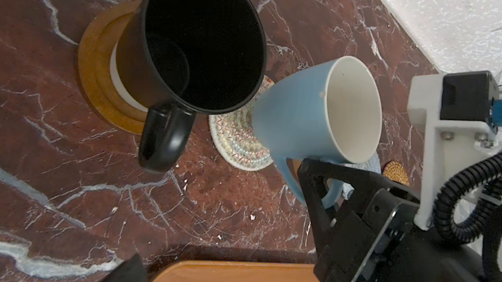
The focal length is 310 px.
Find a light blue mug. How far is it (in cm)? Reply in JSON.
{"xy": [315, 115], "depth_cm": 22.9}
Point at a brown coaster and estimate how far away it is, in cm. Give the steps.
Pixel: (95, 69)
Edges: (106, 10), (114, 126)
Span in the image = sqrt((114 - 106)^2 + (126 - 10)^2) = 116 px
Physical span ≈ 8.7 cm
Depth = focal length * physical span / span in the image = 310 * 8.7 / 116 = 23.2 cm
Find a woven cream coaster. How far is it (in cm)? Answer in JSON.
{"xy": [235, 144], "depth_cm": 31.7}
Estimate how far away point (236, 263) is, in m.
0.291
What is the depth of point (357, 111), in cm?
28.8
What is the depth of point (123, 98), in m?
0.240
